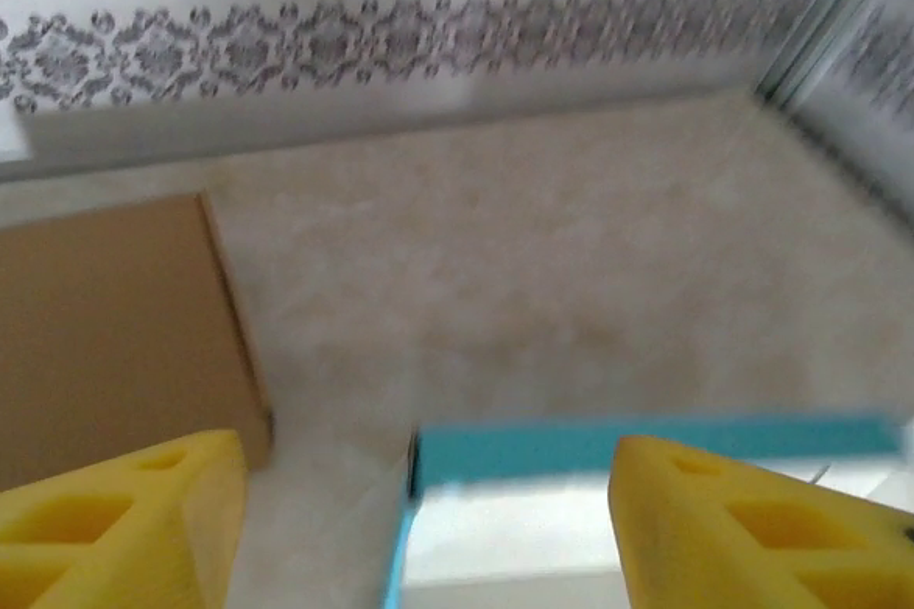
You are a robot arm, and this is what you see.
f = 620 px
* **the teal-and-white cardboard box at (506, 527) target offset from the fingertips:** 35 millimeters right; 159 millimeters down; 116 millimeters forward
